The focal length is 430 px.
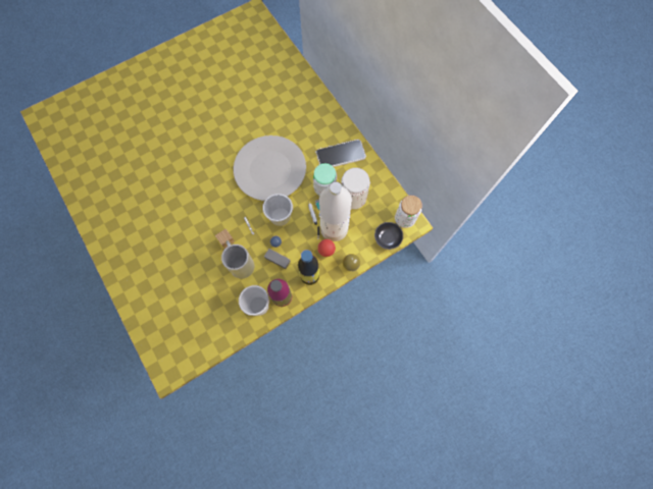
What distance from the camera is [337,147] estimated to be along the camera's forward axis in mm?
1494

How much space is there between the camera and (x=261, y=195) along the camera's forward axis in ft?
4.705

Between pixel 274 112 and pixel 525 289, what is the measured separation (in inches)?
57.91

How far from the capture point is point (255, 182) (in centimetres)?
145.8

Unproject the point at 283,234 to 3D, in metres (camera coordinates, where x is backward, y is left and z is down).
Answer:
(-1.406, 0.141, -0.031)

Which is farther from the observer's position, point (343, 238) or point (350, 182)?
point (343, 238)

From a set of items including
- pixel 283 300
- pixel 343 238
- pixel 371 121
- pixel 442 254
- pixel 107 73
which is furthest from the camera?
pixel 442 254

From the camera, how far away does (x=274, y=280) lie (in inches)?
46.77

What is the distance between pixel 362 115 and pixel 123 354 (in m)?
1.558

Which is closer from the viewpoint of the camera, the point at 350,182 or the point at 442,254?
the point at 350,182

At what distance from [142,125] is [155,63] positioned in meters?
0.267

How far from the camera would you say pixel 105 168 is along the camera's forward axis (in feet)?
4.858

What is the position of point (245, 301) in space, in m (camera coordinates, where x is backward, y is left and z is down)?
(-1.288, 0.241, 0.168)

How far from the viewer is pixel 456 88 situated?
4.017 feet

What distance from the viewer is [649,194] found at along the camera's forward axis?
227.8cm

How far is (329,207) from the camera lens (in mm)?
1164

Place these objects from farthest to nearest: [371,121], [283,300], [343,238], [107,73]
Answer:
[371,121] → [107,73] → [343,238] → [283,300]

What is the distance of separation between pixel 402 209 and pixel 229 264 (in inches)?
22.00

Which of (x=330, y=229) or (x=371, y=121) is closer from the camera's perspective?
(x=330, y=229)

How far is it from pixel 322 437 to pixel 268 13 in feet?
5.853

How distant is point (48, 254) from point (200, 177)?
1.242 metres

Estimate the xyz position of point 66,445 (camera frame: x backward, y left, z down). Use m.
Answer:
(-1.916, 1.148, 0.891)

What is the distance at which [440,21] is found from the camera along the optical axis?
113.7 cm
